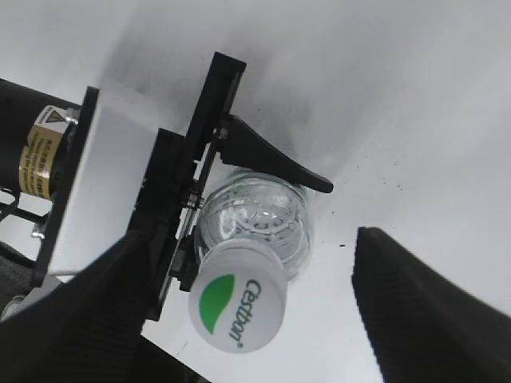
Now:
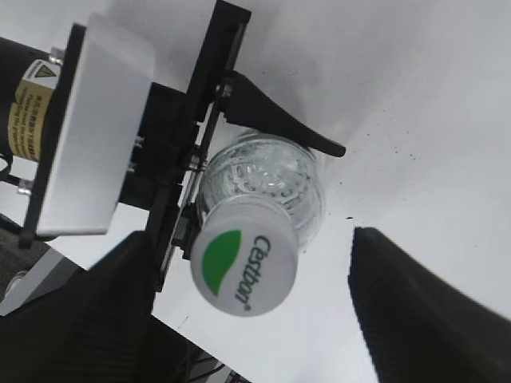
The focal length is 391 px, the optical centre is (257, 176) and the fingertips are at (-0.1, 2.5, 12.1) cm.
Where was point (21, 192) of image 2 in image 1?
[35, 236]
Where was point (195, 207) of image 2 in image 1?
[191, 242]
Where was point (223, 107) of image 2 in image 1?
[219, 147]
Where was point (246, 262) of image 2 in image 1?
[239, 303]
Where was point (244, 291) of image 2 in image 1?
[237, 330]
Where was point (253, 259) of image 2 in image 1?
[245, 301]
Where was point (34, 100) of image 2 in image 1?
[45, 143]
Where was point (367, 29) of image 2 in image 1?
[354, 72]
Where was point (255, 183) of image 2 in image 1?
[249, 220]
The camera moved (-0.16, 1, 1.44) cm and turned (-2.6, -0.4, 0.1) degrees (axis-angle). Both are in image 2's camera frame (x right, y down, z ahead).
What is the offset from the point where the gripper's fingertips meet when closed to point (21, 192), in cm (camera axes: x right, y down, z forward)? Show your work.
Same point in image 1: (35, 236)
Lens distortion: small
Without the rotation = (35, 236) rotated by (2.6, 0.4, -0.1) degrees = (40, 218)
Disparity in y = 218 - 192 = 26 px
Pixels from centre = 218 - 176 = 42 px
Depth = (focal length · move down - pixels from centre · move ahead) / disparity = (391 · 1 - 42 · 1.44) / 26 = (391 - 60.48) / 26 = 330.52 / 26 = 12.7 cm
Right of the camera = (x - centre x) · depth / focal length = (21 - 257) · 12.7 / 391 = -7.7 cm
Down from the camera = (y - centre y) · depth / focal length = (192 - 176) · 12.7 / 391 = 0.5 cm
Offset = (right, down, depth) - fingertips = (-7.7, 0.5, 12.7) - (-0.1, 2.5, 12.1) = (-7.6, -2.0, 0.6) cm
If I closed now, would that point be between the fingertips? no
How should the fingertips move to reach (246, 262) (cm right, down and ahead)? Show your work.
Same point in image 1: (239, 303)
Lens distortion: small
Without the rotation = (239, 303) rotated by (2.6, 0.4, -0.1) degrees = (242, 284)
Disparity in y = 284 - 262 = 22 px
Pixels from centre = 284 - 176 = 108 px
Depth = (focal length · move down - pixels from centre · move ahead) / disparity = (391 · 1 - 108 · 1.44) / 22 = (391 - 155.52) / 22 = 235.48 / 22 = 10.7 cm
Right of the camera = (x - centre x) · depth / focal length = (246 - 257) · 10.7 / 391 = -0.3 cm
Down from the camera = (y - centre y) · depth / focal length = (262 - 176) · 10.7 / 391 = 2.4 cm
Offset = (right, down, depth) - fingertips = (-0.3, 2.4, 10.7) - (-0.1, 2.5, 12.1) = (-0.2, -0.1, -1.4) cm
If I closed now, would that point be between the fingertips? yes
